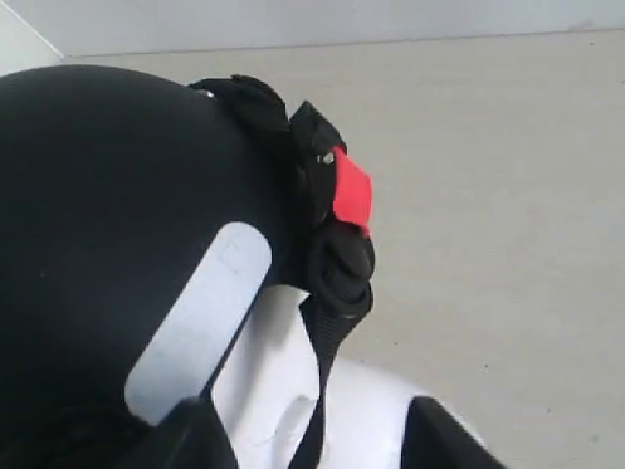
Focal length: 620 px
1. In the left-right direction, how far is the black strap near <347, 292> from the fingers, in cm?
1.4 centimetres to the right.
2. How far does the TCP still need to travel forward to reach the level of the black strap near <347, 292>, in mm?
About 91 millimetres.
